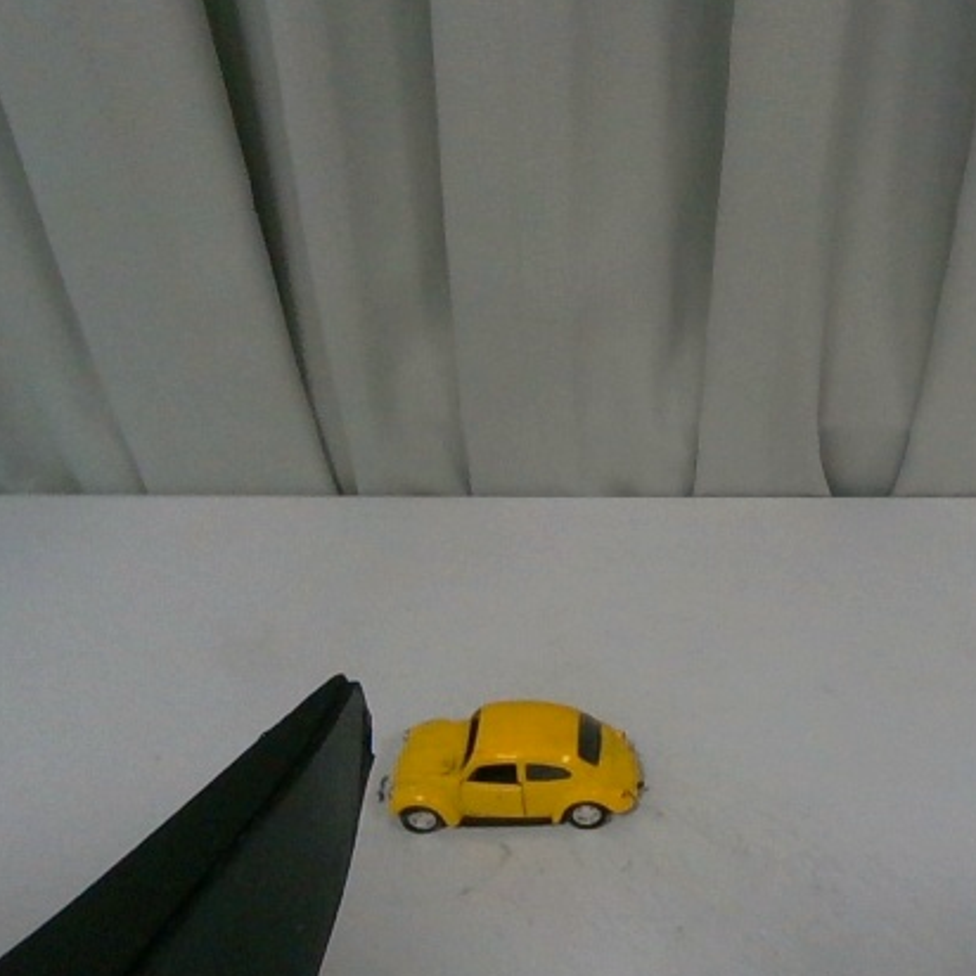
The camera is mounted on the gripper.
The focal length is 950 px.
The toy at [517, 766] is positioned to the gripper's left.
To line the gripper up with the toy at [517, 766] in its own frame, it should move 2.2 in left and 9.1 in down.
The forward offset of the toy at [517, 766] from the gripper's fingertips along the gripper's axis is 7.9 in.
